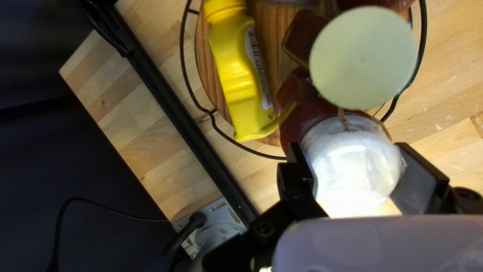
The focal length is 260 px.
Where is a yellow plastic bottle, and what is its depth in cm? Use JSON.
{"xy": [236, 75], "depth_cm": 24.2}
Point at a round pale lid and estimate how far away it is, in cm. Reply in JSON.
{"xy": [362, 58], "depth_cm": 9.3}
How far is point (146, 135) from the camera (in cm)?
41.2
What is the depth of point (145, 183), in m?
0.444
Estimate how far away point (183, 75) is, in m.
0.362
